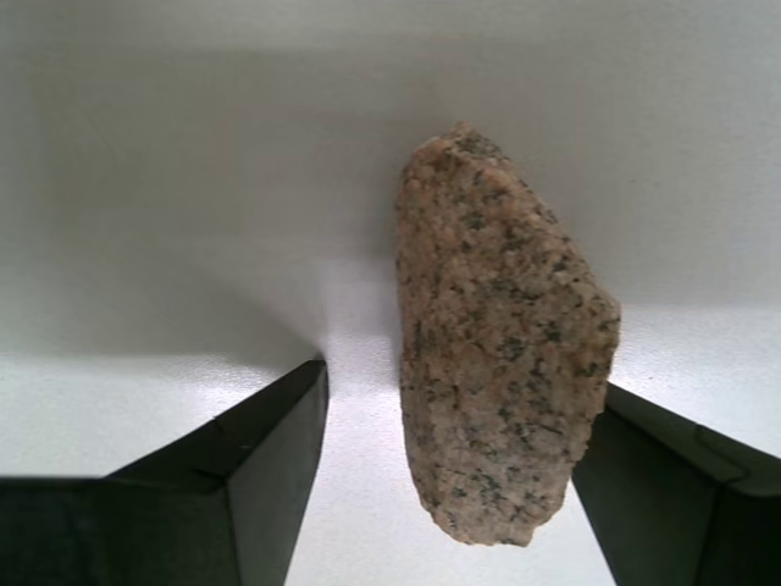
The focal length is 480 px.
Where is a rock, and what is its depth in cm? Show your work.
Location: (510, 322)
Opposite edges: (505, 158), (515, 543)
Apparent span = √((515 − 505)² + (543 − 158)²) = 385 px
Real span ≈ 6.5 cm
Distance = focal length × real span / apparent span = 480 × 6.5 / 385 = 8.1 cm
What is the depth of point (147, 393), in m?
0.109
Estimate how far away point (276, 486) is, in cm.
7.5
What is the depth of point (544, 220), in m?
0.073
